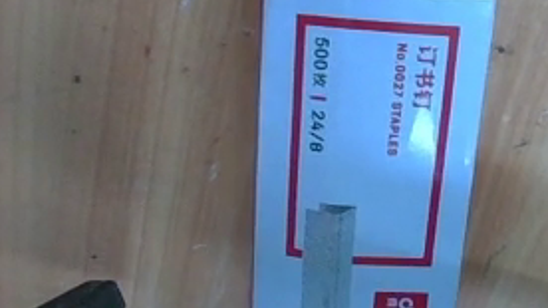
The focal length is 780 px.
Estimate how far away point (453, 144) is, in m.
0.132
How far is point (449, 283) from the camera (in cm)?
14.2
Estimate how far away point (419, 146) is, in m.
0.132
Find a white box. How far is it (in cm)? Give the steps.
Pixel: (374, 167)
Edges: (254, 164), (474, 181)
Size in the image = √((474 - 254)² + (181 - 164)²) = 221 px
True size ≈ 3.9 cm
Depth = focal length · true size / size in the image = 780 · 3.9 / 221 = 13.8 cm
